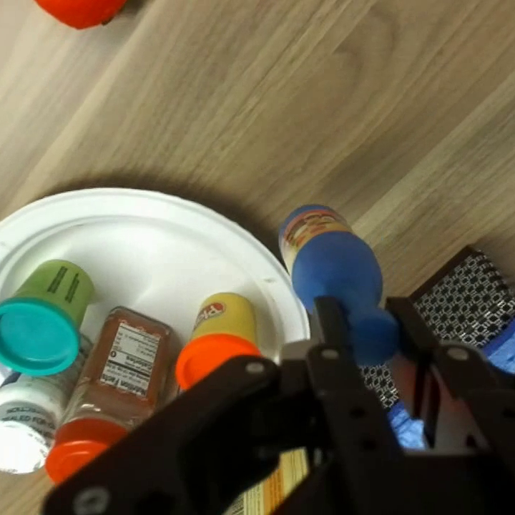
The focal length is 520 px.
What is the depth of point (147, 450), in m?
0.09
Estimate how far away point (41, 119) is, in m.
0.28
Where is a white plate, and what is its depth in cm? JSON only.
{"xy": [163, 252], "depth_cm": 31.8}
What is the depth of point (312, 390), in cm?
11.5
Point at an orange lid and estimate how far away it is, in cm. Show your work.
Pixel: (86, 435)
Endpoints: (45, 466), (107, 420)
Apparent size = √((107 − 45)² + (466 − 420)²) = 77 px
Real size ≈ 3.7 cm
Depth = focal length × real size ÷ apparent size = 520 × 3.7 ÷ 77 = 25.0 cm
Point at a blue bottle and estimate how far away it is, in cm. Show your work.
Pixel: (332, 263)
Endpoints: (304, 303), (379, 266)
Apparent size = √((379 − 304)² + (303 − 266)²) = 84 px
Real size ≈ 3.0 cm
Depth = focal length × real size ÷ apparent size = 520 × 3.0 ÷ 84 = 18.6 cm
